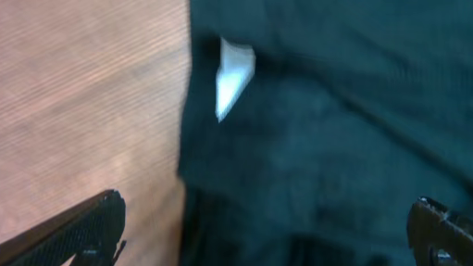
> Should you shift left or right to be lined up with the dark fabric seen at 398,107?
Right
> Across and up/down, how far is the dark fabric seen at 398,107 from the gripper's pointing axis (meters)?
Right by 0.101 m and down by 0.035 m
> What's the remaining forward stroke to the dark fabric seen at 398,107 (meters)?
Roughly 0.137 m
